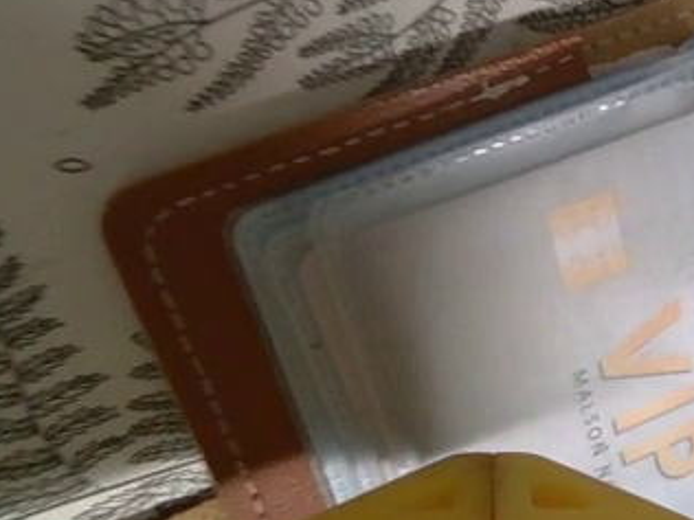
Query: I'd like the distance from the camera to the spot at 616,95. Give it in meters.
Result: 0.094 m.
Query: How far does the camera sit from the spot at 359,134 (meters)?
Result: 0.096 m.
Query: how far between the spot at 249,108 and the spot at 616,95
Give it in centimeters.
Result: 4.1 cm.
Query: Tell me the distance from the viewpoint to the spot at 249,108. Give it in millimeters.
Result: 96 mm.
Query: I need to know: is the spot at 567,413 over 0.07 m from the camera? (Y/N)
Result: Y.
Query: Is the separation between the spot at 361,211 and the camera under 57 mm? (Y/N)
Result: N.
